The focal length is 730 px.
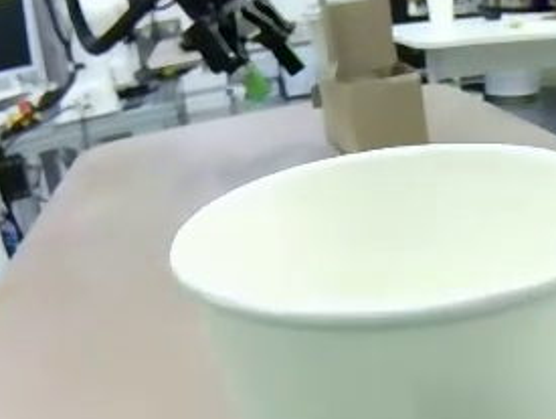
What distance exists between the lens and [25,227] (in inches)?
98.23

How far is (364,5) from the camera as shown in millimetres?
813

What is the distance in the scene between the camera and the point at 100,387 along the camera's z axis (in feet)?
1.401

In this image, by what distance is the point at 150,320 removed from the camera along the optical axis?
50.6cm

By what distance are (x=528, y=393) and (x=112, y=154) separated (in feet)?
3.420

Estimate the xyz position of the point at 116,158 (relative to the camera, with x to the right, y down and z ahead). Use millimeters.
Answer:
(-234, -76, 1054)

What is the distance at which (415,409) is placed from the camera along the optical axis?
102 millimetres

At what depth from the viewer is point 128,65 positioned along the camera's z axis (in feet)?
10.554

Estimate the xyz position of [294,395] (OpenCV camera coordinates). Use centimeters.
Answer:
(0.2, 2.8, 11.0)

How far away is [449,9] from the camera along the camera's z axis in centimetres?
229.6

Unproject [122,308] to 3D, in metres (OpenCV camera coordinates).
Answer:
(-0.116, 0.070, 0.535)

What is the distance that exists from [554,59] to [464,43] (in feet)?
0.829

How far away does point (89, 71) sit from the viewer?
2.435 m

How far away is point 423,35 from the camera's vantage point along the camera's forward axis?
2.021 m
